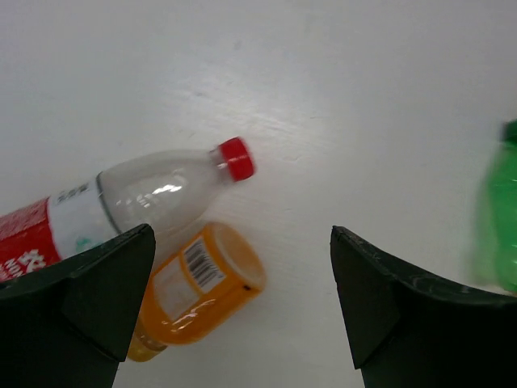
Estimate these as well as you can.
(1) Is the green bottle sitting left or right of the fingertips?
Solution: right
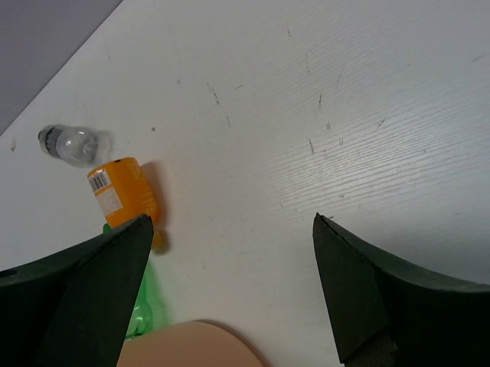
(2) Is the orange bottle sitting left or right of the fingertips?
Solution: left
